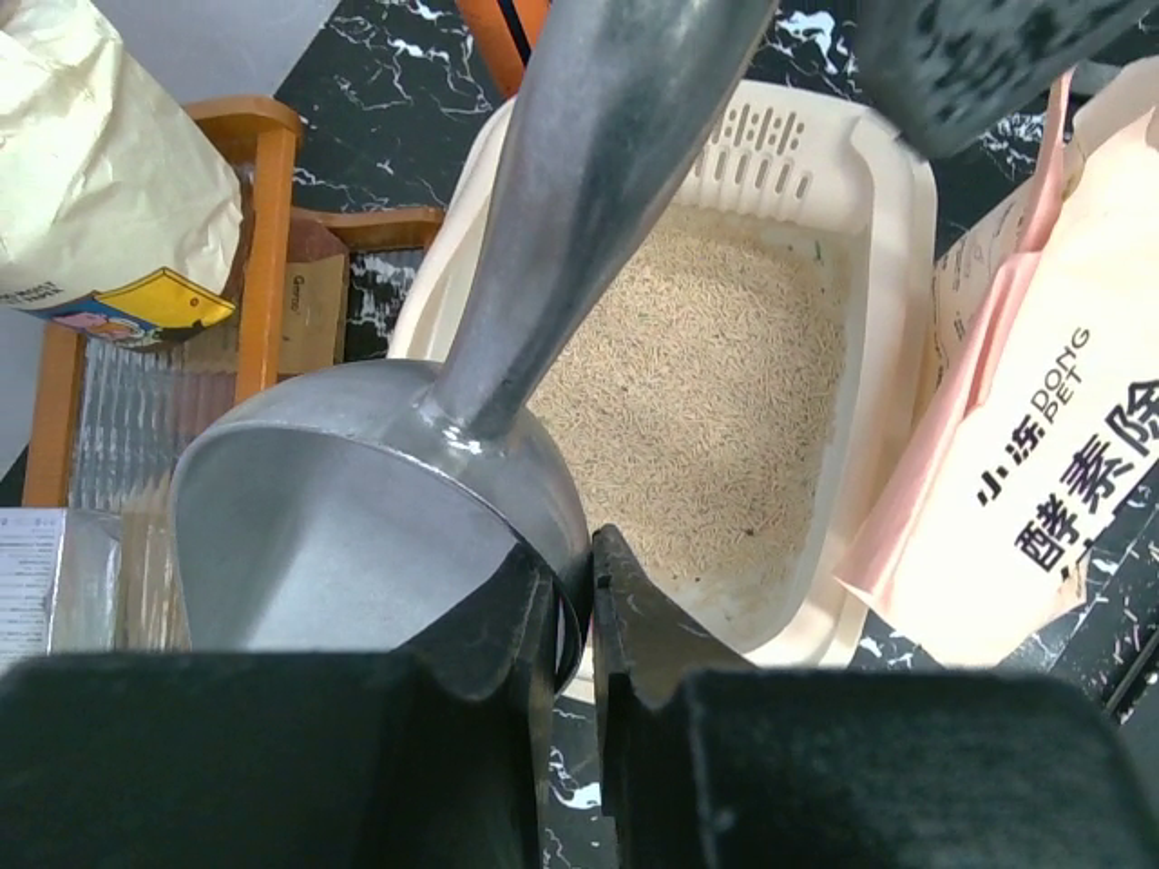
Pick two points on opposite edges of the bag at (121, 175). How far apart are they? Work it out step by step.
Real size ≈ 14.0 cm
Opposite edges: (121, 40), (121, 343)
Apparent size = 343 − 40 = 303 px
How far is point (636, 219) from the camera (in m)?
0.07
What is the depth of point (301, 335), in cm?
46.0
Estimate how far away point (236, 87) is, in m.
0.55
